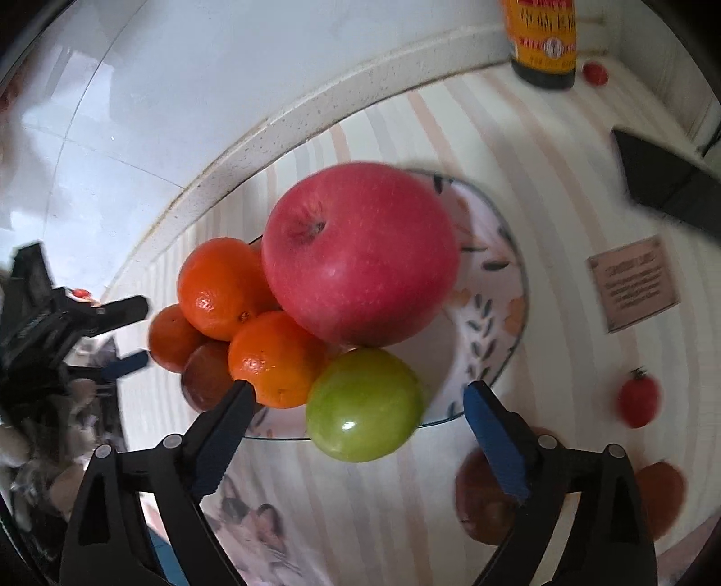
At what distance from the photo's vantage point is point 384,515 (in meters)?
0.16

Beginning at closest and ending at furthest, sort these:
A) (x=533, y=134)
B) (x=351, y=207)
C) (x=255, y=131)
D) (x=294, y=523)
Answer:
(x=351, y=207) → (x=533, y=134) → (x=294, y=523) → (x=255, y=131)

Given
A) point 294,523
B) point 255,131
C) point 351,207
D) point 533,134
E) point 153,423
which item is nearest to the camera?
point 351,207

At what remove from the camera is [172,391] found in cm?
29.9

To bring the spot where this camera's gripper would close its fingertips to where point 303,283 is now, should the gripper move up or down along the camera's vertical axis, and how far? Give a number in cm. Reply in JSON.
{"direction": "up", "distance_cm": 4.6}

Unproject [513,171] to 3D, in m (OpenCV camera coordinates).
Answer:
(0.105, -0.092, 0.154)

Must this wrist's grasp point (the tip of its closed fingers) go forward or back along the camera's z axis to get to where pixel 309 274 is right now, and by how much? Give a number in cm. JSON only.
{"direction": "back", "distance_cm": 2.0}

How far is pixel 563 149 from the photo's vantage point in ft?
0.45

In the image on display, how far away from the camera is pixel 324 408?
0.11m

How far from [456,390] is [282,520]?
0.20 meters

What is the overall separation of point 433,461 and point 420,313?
0.340 feet

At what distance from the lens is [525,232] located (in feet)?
0.48

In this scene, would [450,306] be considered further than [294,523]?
No

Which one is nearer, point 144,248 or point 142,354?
point 142,354

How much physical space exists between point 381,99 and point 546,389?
0.27 m

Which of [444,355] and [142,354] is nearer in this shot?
[444,355]

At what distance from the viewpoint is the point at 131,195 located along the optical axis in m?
0.24

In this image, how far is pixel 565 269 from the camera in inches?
5.26

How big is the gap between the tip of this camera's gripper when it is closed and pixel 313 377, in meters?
0.03

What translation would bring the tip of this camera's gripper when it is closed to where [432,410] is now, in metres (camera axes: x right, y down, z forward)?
(0.038, 0.019, 0.008)

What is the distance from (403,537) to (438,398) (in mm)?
118

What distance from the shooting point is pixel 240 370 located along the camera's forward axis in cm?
14.7

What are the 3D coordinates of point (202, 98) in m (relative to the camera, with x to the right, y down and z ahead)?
(-0.141, -0.187, 0.170)

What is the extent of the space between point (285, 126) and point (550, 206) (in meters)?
0.24

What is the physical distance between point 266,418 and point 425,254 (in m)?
0.17

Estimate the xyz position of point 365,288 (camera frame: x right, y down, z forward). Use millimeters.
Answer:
(2, -7, 105)

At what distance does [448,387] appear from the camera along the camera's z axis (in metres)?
0.14
